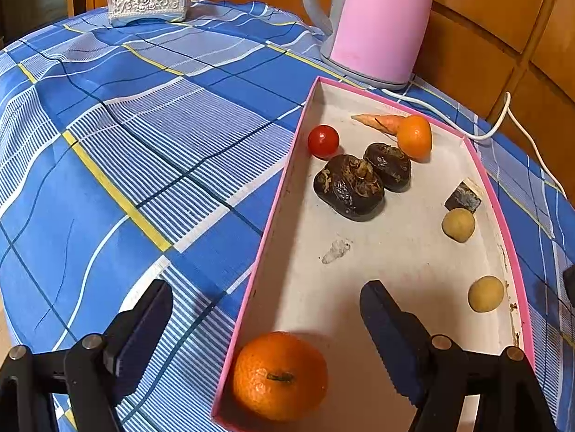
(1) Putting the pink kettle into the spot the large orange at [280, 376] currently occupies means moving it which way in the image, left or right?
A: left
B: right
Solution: A
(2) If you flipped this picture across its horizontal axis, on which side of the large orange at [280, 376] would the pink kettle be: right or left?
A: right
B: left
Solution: A
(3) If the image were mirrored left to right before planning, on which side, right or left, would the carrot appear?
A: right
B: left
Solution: B
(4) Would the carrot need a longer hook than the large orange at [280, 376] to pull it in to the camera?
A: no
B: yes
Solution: B
